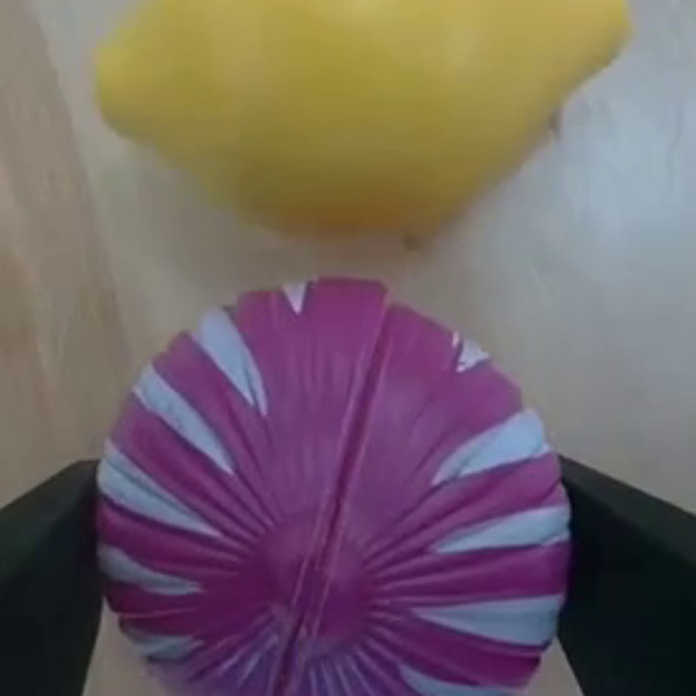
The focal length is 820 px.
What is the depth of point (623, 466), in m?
0.113
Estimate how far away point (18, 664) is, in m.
0.073
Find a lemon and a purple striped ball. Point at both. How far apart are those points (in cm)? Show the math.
Lemon: pixel (360, 44), depth ≈ 8.0 cm
Purple striped ball: pixel (332, 520), depth ≈ 8.1 cm
Gap across the image ≈ 4.7 cm
Depth gap = 8.1 − 8.0 = 0.1 cm
Straight-line distance = √(gap across the image² + depth gap²) = √(4.7² + 0.1²) = 4.7 cm
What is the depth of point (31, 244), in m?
0.130
